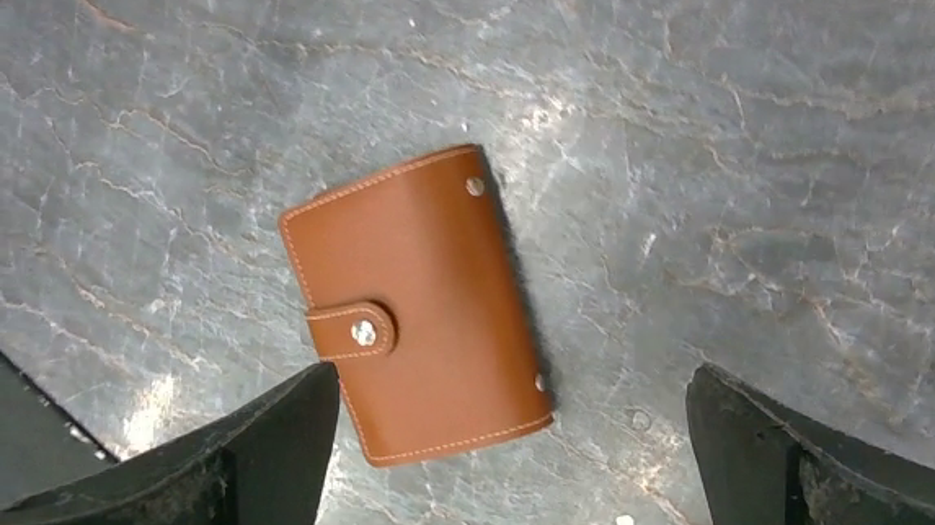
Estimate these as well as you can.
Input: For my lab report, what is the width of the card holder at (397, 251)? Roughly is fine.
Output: approximately 3in
